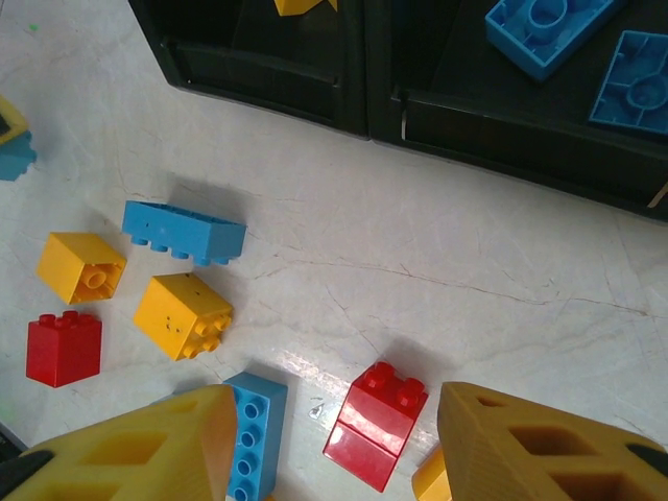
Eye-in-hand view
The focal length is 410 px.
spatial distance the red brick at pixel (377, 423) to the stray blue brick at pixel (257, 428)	7.5 centimeters
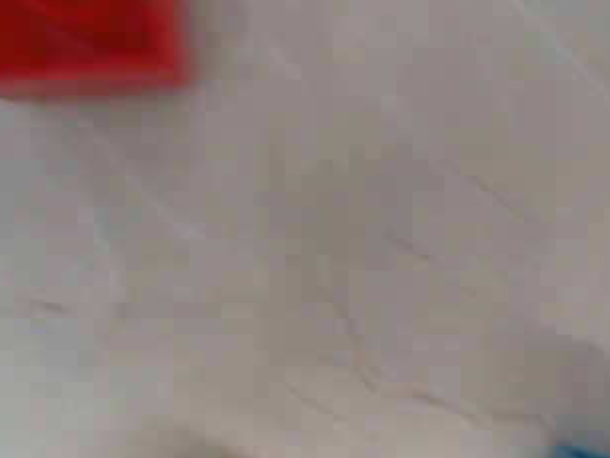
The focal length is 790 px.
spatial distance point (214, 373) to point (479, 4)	8.5 centimeters
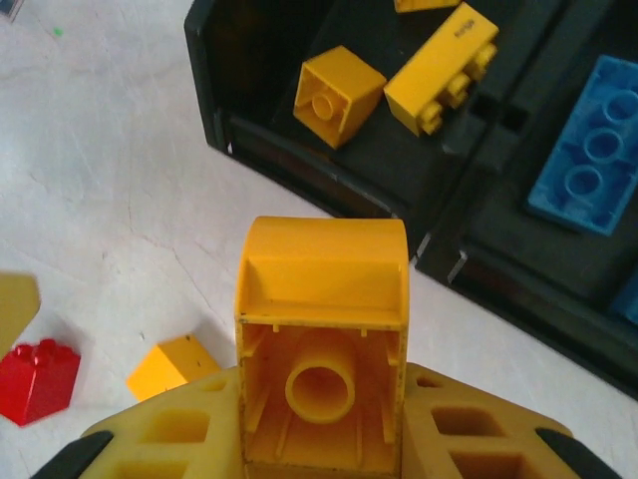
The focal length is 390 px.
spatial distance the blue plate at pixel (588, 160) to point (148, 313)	24.8 centimeters
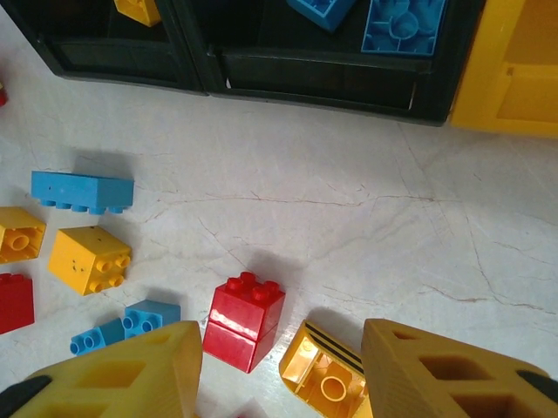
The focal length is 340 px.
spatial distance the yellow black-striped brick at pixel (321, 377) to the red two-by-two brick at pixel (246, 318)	5.1 centimeters
